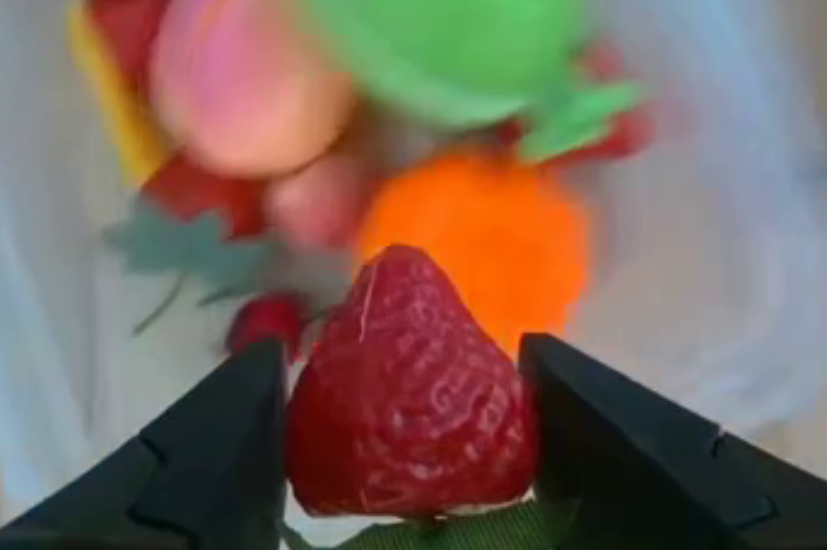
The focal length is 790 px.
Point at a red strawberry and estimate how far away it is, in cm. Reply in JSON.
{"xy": [413, 420], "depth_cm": 8.9}
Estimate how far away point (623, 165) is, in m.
0.19
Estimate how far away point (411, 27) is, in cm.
14.9
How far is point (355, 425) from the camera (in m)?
0.09
